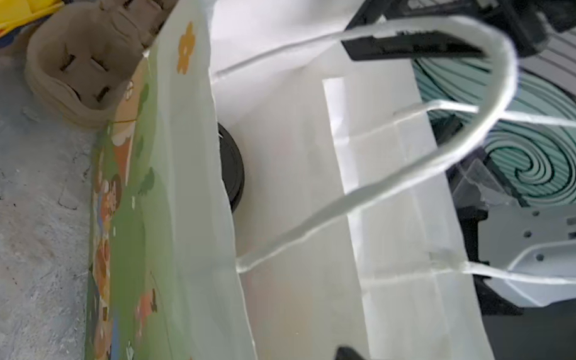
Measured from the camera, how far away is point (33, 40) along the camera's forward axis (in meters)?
0.327

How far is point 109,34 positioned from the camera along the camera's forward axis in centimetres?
38.3

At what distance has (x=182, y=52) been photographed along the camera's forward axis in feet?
0.635

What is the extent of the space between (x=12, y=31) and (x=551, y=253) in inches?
18.71

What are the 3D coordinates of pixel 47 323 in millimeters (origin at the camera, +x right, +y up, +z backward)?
(-203, -116, -337)

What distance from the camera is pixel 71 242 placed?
36.4 cm

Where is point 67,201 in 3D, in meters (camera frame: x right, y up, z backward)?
(-0.208, -0.022, -0.370)

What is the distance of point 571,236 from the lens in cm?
39.5

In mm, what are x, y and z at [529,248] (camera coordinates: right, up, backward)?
(176, -44, -408)

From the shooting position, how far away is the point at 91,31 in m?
0.378

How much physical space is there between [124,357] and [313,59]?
21.4cm

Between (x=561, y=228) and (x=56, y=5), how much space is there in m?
0.457

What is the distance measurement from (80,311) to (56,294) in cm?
2.6

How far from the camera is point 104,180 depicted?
0.327 metres

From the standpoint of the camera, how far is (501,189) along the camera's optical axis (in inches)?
29.54

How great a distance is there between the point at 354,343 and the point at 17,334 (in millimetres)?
260

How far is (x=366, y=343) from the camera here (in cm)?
26.9
